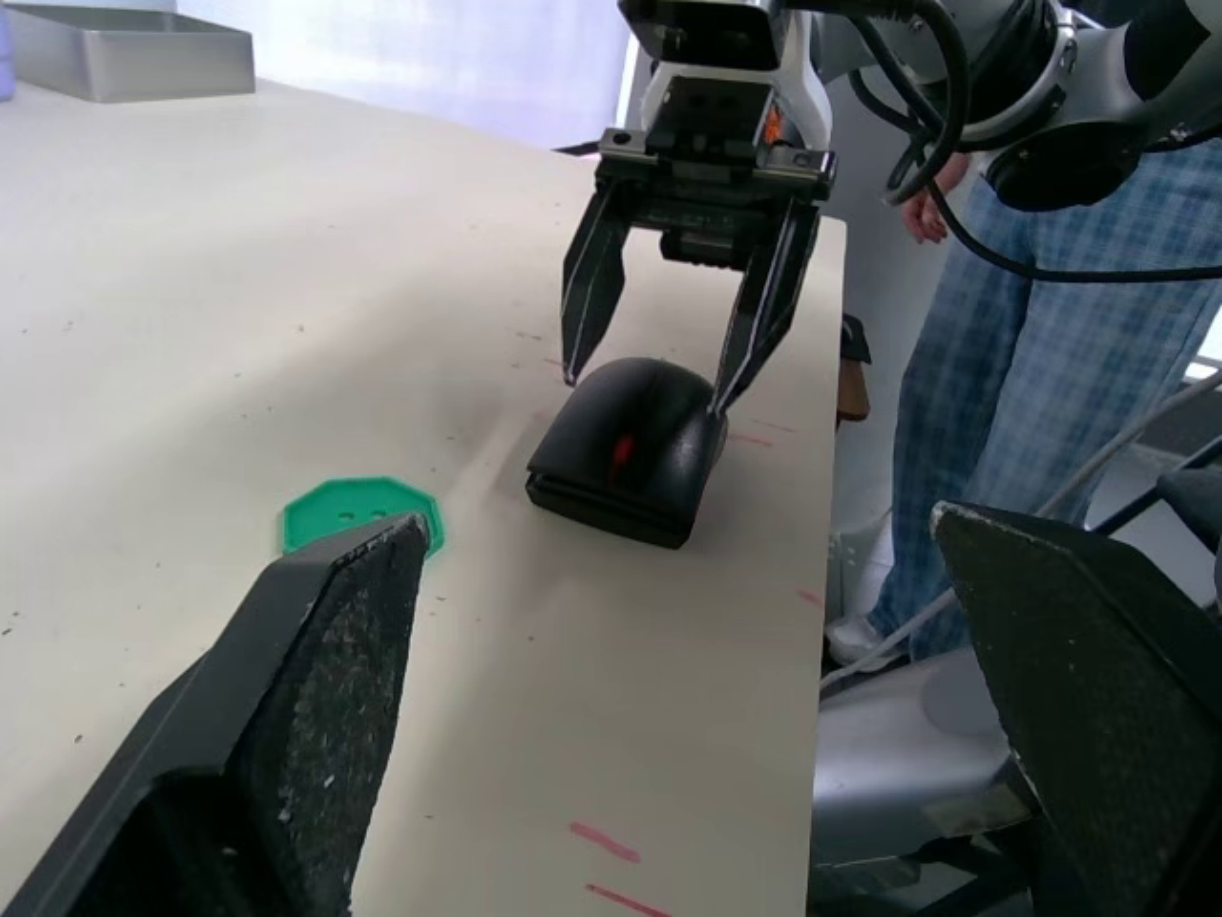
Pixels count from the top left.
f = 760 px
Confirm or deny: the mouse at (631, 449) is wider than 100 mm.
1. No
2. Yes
1. No
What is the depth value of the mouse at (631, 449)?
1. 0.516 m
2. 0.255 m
2. 0.255 m
